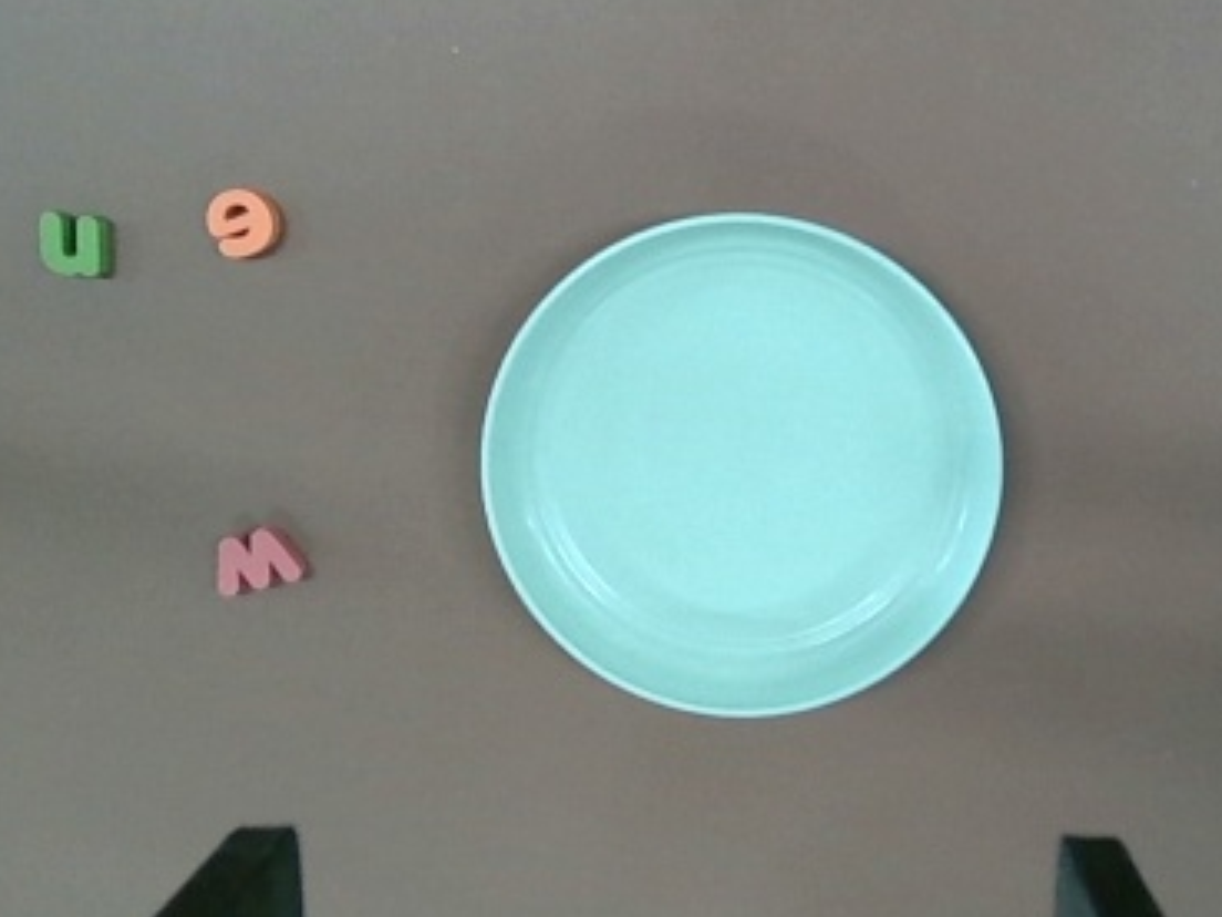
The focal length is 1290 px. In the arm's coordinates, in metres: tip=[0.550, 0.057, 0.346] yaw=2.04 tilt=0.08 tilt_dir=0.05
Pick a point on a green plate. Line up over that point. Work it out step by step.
Green plate: at (738, 463)
Going straight down, the gripper lands at: (767, 383)
Error right in the image ≈ -0.012 m
Error up in the image ≈ -0.032 m
Image right, in the arm's axes = (cos(yaw), sin(yaw)) = (cos(2.04), sin(2.04)) = (-0.452, 0.892)
Image up, in the arm's axes = (-sin(yaw), cos(yaw)) = (-0.892, -0.452)
Move = error right · image right + error up · image up = -0.012 · (-0.452, 0.892) + (-0.032) · (-0.892, -0.452) = (0.034, 0.004) m
New position = tip + move = (0.550, 0.057) + (0.034, 0.004) = (0.584, 0.061) m
Distance to move = √(0.034² + 0.004²) = 0.034 m
Lined up before the move (within 0.02 m)? 0.034 ≥ 0.02, so no
